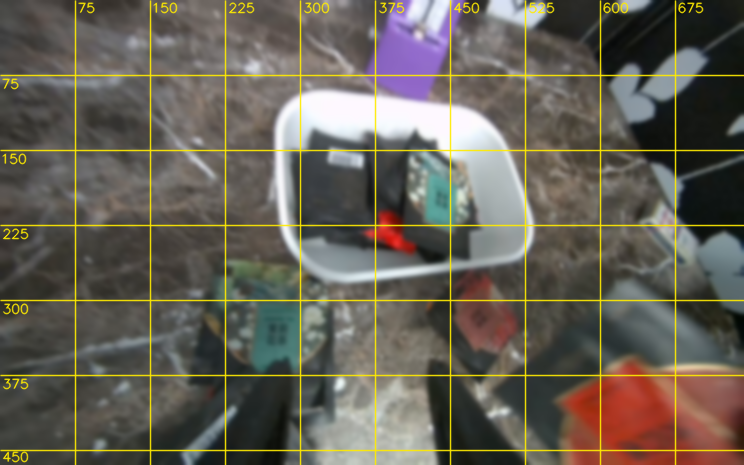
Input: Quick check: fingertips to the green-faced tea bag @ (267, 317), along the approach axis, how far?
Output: 9.0 cm
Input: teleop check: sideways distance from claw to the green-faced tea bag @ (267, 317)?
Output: left by 7.7 cm
